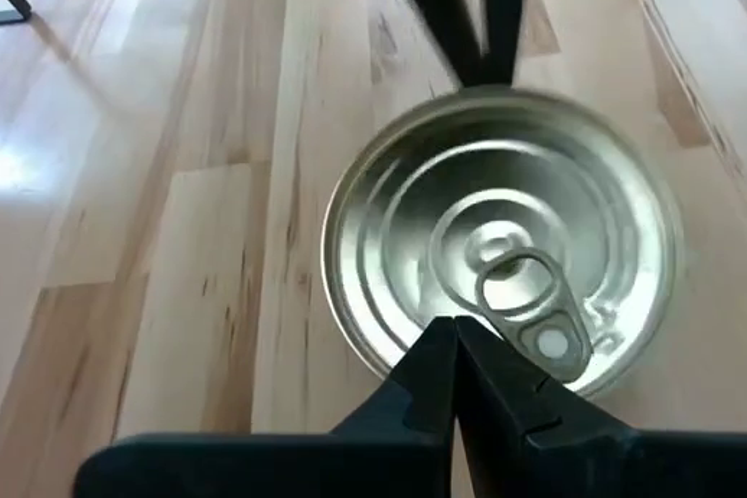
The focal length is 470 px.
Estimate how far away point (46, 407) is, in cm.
14.3
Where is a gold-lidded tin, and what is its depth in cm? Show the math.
Position in the image: (501, 171)
Endpoints: (325, 219), (676, 254)
Size in the image = sqrt((676 - 325)^2 + (254 - 219)^2) = 353 px
Actual size: about 9.2 cm
Depth = focal length * actual size / size in the image = 470 * 9.2 / 353 = 12.2 cm
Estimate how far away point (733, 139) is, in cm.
16.2
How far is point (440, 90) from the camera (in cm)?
18.4
